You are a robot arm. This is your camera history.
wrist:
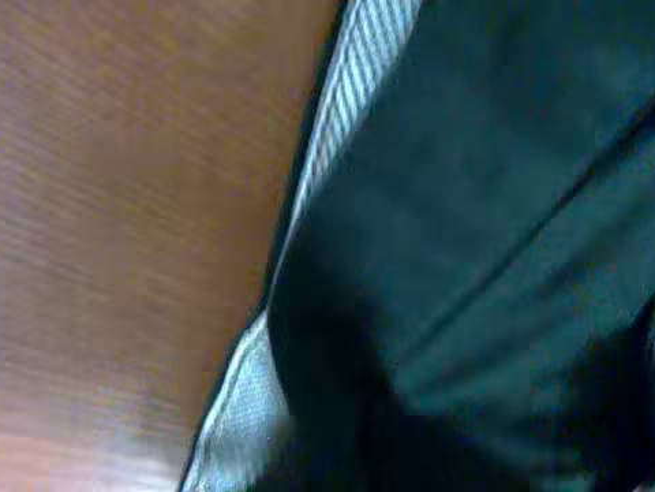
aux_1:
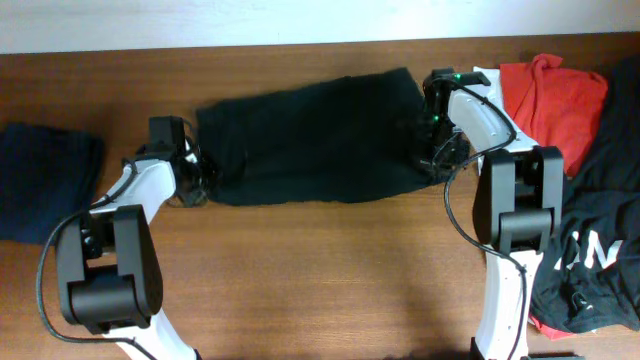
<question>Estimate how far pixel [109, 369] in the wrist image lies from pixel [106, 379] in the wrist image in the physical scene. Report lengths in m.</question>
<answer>0.003 meters</answer>
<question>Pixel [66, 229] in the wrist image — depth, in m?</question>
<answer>0.074 meters</answer>
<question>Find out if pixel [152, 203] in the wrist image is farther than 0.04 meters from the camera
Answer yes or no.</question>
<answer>Yes</answer>
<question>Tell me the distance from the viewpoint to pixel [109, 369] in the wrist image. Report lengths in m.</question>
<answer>0.082 meters</answer>
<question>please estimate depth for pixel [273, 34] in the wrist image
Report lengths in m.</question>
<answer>0.075 meters</answer>
